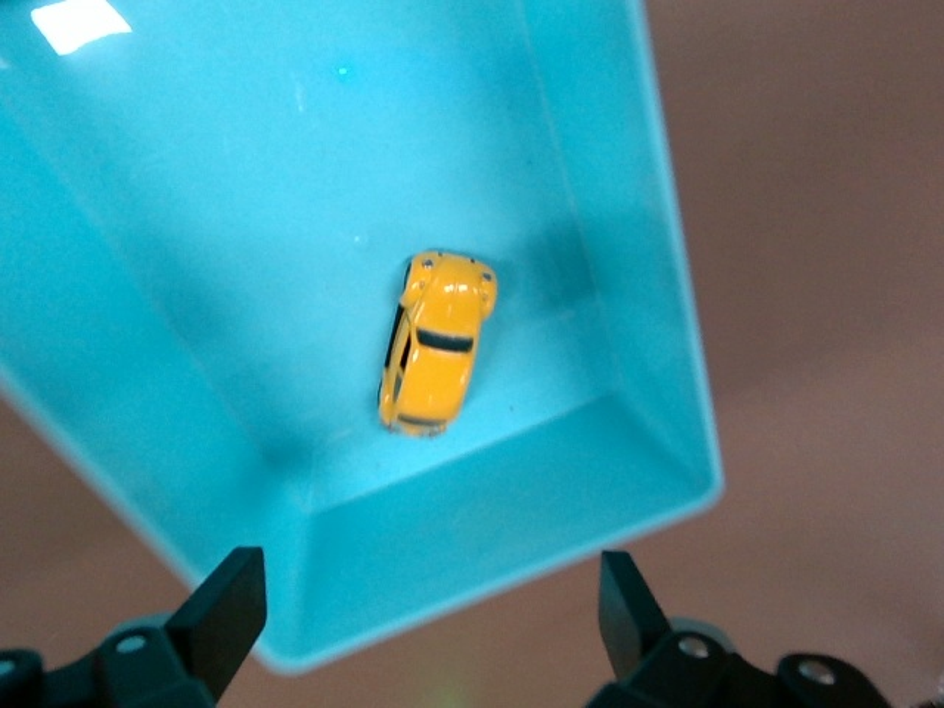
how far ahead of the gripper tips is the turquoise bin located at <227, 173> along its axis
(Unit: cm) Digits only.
12.8
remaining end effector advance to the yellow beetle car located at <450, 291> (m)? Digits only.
0.143
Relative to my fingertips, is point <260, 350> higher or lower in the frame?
higher
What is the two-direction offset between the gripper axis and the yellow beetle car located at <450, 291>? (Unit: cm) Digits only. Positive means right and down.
(-0.1, -7.7)
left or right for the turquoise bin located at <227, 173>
left
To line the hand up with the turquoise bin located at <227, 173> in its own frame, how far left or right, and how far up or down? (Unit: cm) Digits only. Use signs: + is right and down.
(-10.8, -13.5)
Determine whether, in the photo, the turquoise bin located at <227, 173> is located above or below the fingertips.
above
